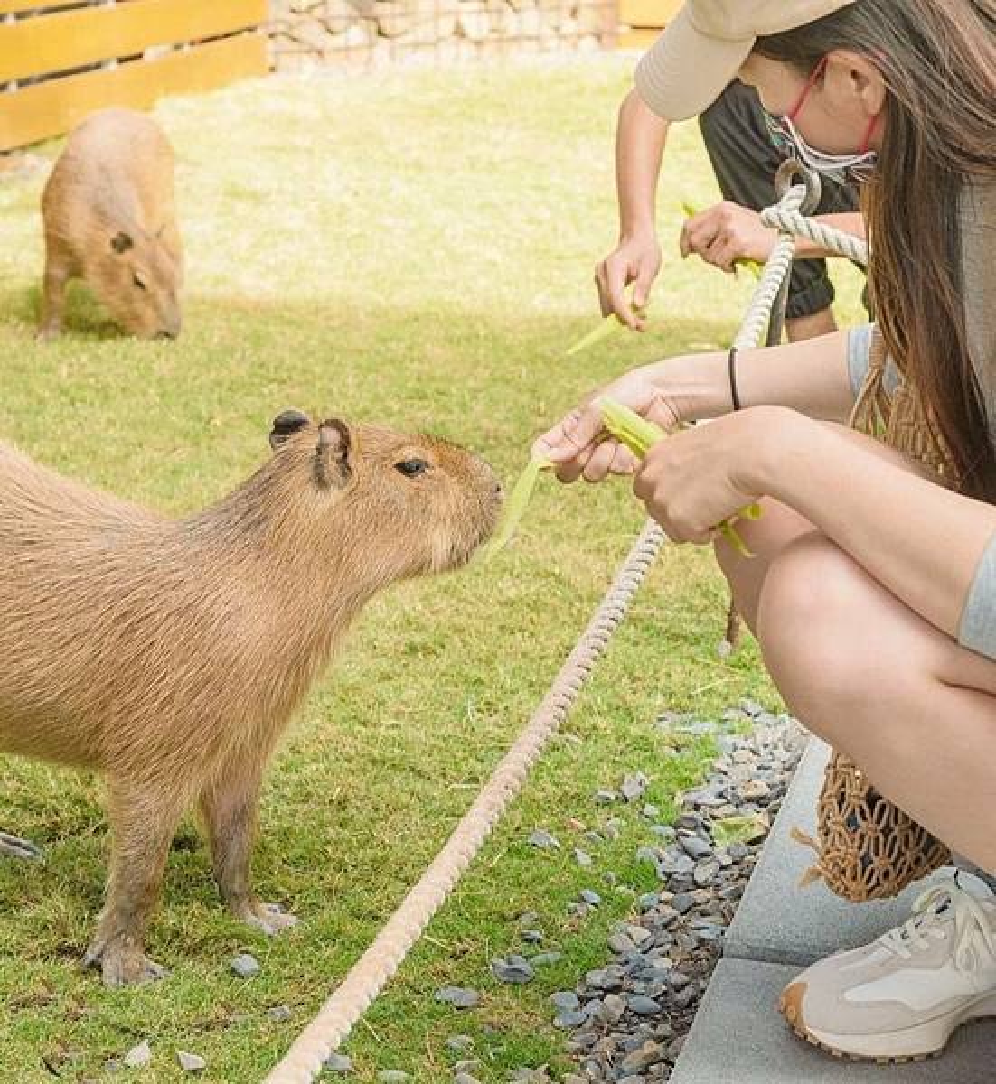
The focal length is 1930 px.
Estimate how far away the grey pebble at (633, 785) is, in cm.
314.5
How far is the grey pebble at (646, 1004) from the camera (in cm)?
249.8
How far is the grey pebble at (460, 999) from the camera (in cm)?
253.1
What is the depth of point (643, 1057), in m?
2.371
